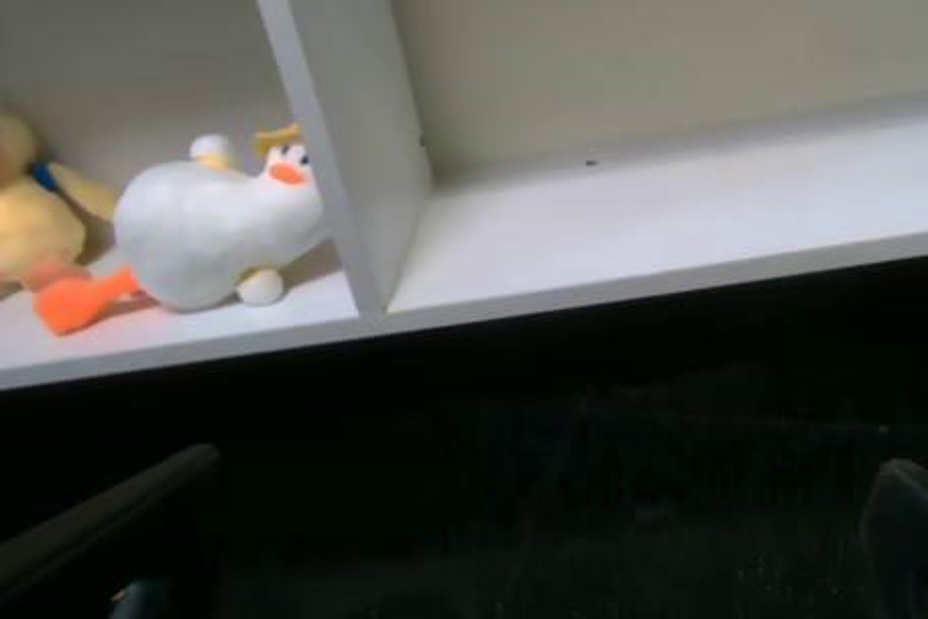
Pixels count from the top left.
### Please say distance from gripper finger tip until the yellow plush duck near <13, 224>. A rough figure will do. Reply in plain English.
The separation between the fingertips and the yellow plush duck near <13, 224> measures 432 mm.

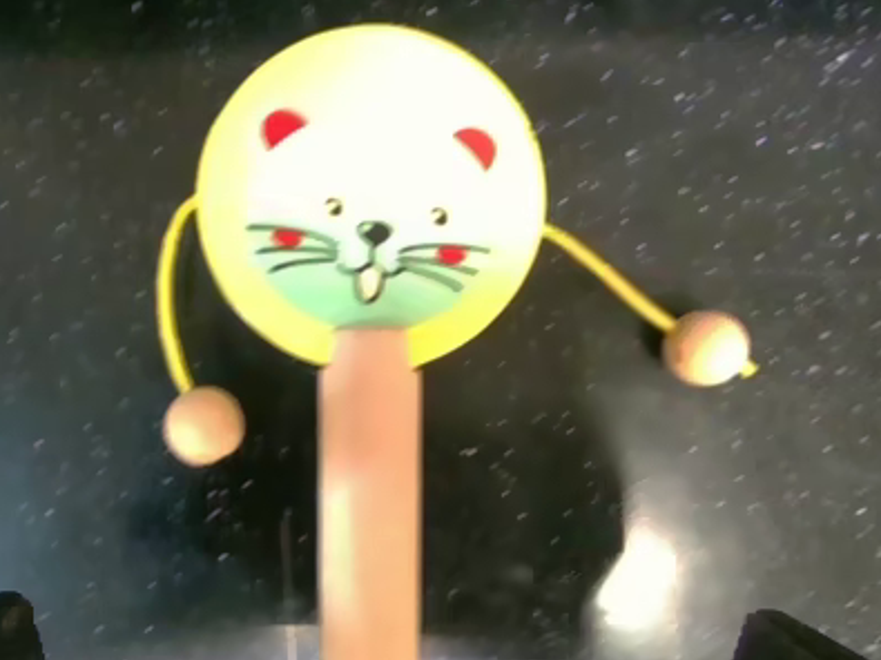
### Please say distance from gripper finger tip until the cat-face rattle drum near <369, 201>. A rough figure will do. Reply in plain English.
The separation between the fingertips and the cat-face rattle drum near <369, 201> measures 57 mm.

